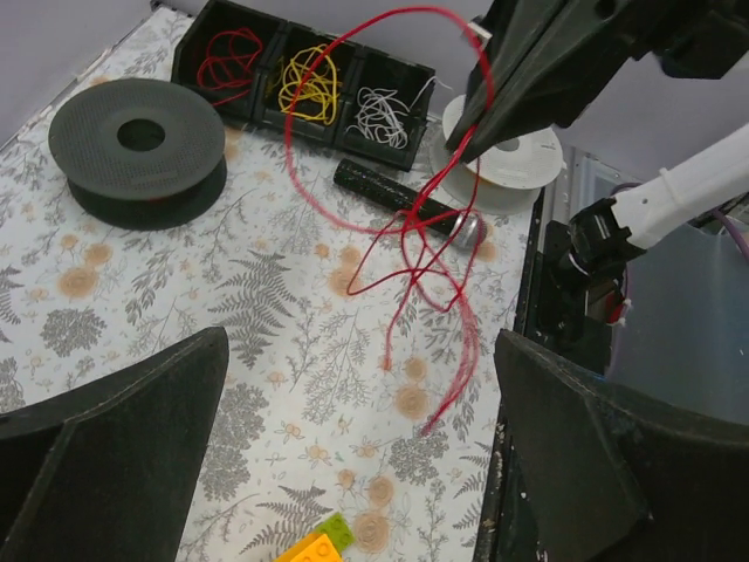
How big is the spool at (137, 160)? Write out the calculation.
Actual span ~ 20.3 cm
Edges: (132, 78), (142, 230)
Span in the image = sqrt((142 - 132)**2 + (230 - 78)**2) = 152 px
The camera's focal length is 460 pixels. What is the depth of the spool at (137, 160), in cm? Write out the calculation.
Distance = focal length * actual span / span in the image = 460 * 20.3 / 152 = 61.4 cm
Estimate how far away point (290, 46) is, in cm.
70.8
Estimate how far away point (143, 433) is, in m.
0.09
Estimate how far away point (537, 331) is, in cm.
63.2
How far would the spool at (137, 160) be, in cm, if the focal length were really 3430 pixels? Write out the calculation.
Distance = focal length * actual span / span in the image = 3430 * 20.3 / 152 = 458.1 cm
